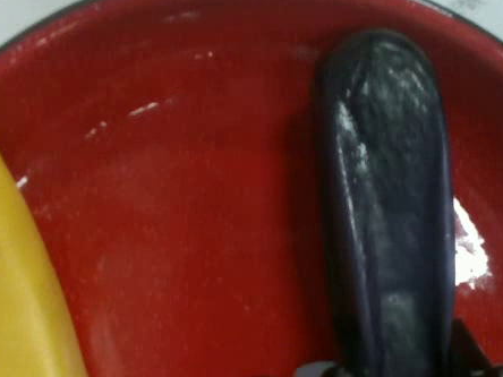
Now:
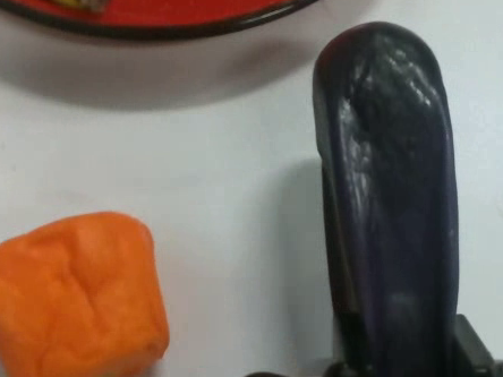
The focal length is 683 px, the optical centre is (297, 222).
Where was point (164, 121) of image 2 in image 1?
out of view
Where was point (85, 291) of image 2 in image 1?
out of view
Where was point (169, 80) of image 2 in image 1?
out of view
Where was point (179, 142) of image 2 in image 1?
out of view
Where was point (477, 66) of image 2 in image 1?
out of view
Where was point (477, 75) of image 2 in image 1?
out of view
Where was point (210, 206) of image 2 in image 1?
out of view
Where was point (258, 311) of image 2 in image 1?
out of view
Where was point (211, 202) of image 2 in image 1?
out of view
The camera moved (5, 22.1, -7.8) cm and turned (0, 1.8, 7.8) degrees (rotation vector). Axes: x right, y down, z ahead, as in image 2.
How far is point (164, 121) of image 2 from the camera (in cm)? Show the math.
Same point in image 1: out of view, so can't triangulate
Estimated depth ~ 27.8 cm
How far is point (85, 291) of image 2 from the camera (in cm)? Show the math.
Same point in image 1: out of view, so can't triangulate
Estimated depth ~ 20.7 cm
